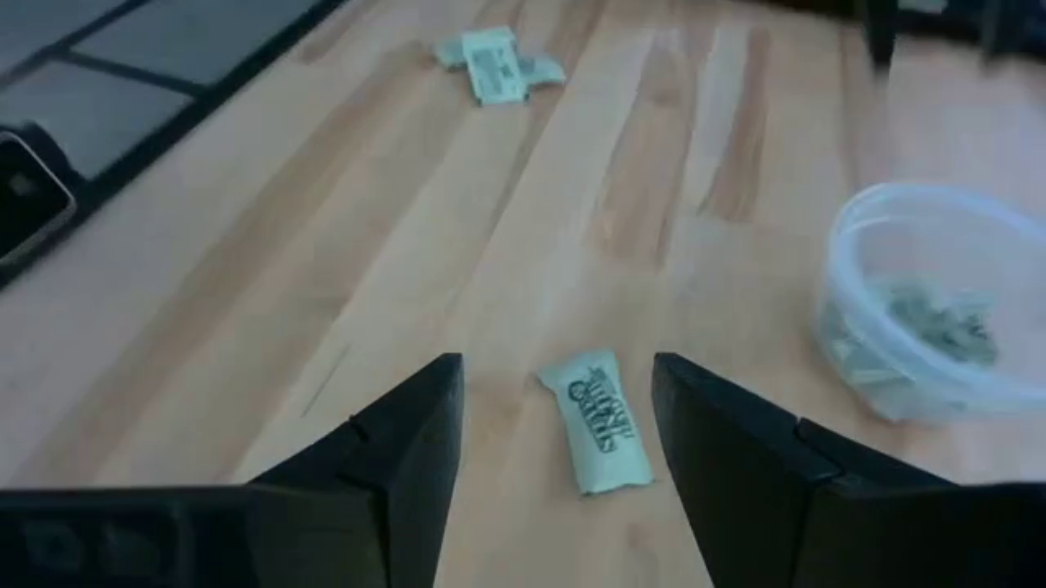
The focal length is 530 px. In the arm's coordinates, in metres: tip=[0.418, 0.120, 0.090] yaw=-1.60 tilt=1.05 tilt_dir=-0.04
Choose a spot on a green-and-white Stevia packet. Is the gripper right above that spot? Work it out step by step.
Green-and-white Stevia packet: at (612, 464)
Where the gripper would land: (545, 523)
Gap right in the picture ≈ 0.024 m
Gap up in the picture ≈ 0.019 m
Picture right, in the arm's axes = (cos(yaw), sin(yaw)) = (cos(-1.60), sin(-1.60)) = (-0.029, -1.000)
Picture up, in the arm's axes = (-sin(yaw), cos(yaw)) = (1.000, -0.029)
Move = gap right × picture right + gap up × picture up = 0.024 × (-0.029, -1.000) + 0.019 × (1.000, -0.029) = (0.018, -0.025) m
New position = tip + move = (0.418, 0.120) + (0.018, -0.025) = (0.436, 0.095) m
Distance to move = √(0.018² + (-0.025)²) = 0.031 m
Lined up (within 0.02 m)? 0.031 ≥ 0.02, so no
